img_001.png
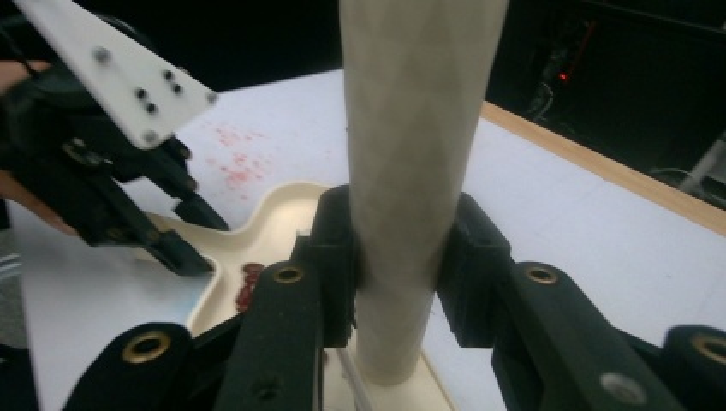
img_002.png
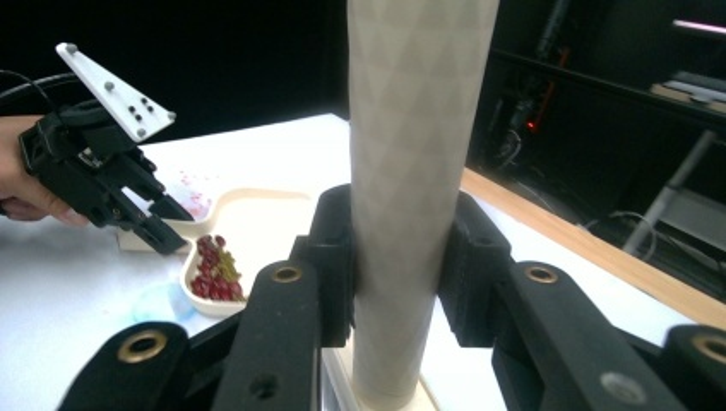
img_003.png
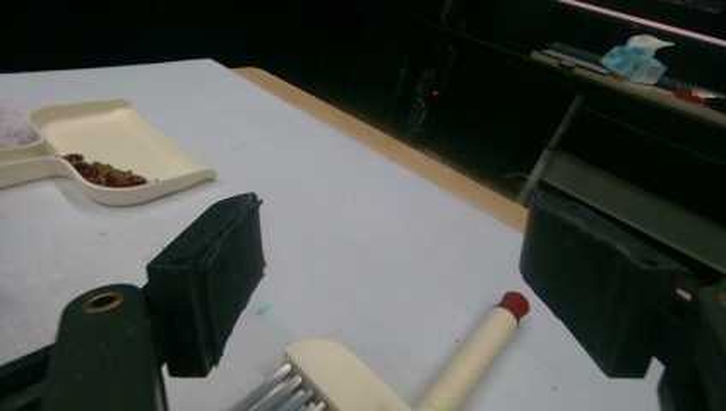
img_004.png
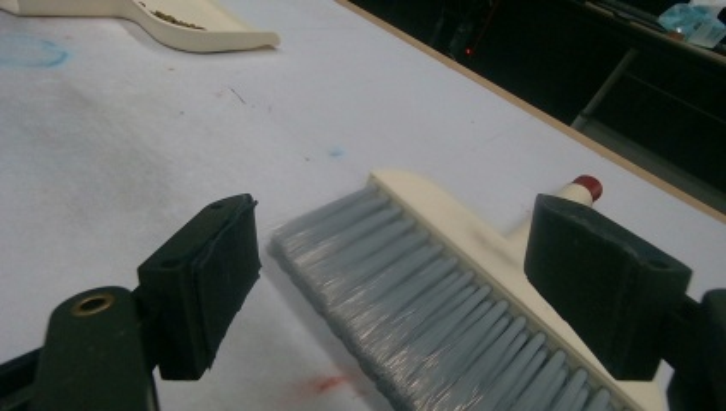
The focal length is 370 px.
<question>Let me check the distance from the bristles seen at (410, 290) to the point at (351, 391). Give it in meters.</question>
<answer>approximately 0.05 metres</answer>
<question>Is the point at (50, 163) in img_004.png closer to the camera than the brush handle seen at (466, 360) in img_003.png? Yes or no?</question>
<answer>yes</answer>
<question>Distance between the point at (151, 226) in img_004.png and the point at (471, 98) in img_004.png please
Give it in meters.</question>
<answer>approximately 0.34 metres</answer>
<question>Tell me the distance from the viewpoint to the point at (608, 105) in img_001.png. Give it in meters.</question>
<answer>approximately 1.58 metres</answer>
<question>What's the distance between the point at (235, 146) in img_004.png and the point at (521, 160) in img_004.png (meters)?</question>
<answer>approximately 0.23 metres</answer>
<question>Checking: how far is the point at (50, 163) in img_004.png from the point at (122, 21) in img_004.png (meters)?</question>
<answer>approximately 0.19 metres</answer>
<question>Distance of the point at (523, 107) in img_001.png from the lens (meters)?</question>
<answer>approximately 1.76 metres</answer>
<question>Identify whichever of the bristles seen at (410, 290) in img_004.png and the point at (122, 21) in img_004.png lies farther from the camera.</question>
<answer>the point at (122, 21) in img_004.png</answer>
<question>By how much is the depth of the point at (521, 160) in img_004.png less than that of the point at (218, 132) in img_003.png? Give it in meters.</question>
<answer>0.12 metres</answer>
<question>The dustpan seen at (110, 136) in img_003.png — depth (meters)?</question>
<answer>approximately 0.39 metres</answer>
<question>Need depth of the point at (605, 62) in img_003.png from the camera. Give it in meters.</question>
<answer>approximately 1.11 metres</answer>
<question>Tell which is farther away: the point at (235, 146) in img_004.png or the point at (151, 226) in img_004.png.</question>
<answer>the point at (235, 146) in img_004.png</answer>
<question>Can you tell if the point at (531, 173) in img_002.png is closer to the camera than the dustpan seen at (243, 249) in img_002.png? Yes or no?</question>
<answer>no</answer>
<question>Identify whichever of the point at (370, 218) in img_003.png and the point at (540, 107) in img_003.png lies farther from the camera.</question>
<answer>the point at (540, 107) in img_003.png</answer>
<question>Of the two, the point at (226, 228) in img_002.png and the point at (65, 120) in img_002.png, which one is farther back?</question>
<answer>the point at (226, 228) in img_002.png</answer>
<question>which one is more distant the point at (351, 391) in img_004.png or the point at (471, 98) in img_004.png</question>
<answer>the point at (471, 98) in img_004.png</answer>
